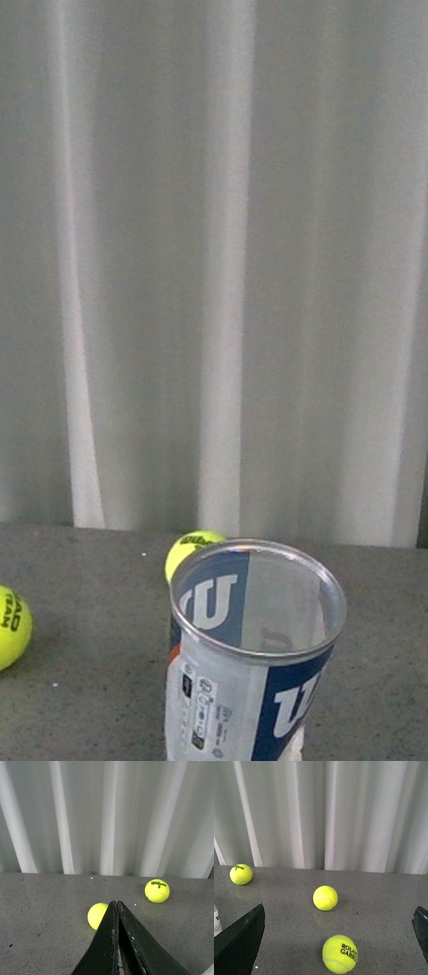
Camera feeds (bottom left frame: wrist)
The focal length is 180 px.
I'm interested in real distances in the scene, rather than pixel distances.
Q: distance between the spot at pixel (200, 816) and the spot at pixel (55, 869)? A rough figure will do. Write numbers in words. Fifty-one centimetres.
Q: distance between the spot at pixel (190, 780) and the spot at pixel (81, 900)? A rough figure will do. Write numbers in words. Forty-four centimetres.
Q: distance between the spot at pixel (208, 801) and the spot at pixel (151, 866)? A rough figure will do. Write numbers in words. Twenty-five centimetres.
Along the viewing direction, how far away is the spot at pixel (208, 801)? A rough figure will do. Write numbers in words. Fifty-one centimetres.
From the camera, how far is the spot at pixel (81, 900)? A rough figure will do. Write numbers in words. Fifty-three centimetres.
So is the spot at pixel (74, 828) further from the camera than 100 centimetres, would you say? No.
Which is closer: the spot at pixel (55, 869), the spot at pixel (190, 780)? The spot at pixel (190, 780).
